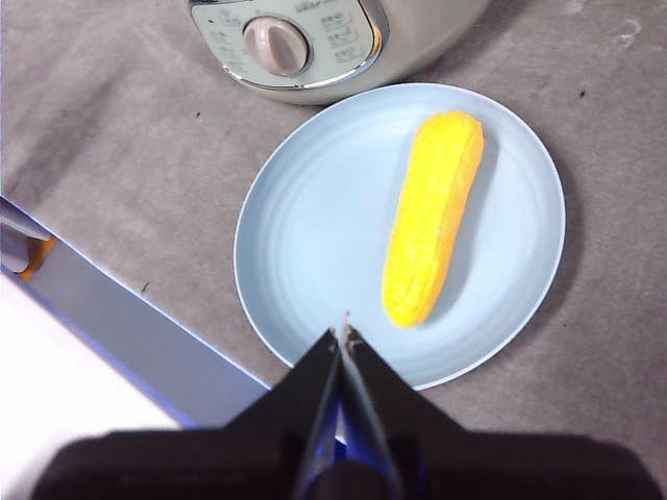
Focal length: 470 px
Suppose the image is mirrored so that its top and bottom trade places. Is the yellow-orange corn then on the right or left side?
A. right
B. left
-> A
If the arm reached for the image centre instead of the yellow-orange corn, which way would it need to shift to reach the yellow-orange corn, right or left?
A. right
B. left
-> A
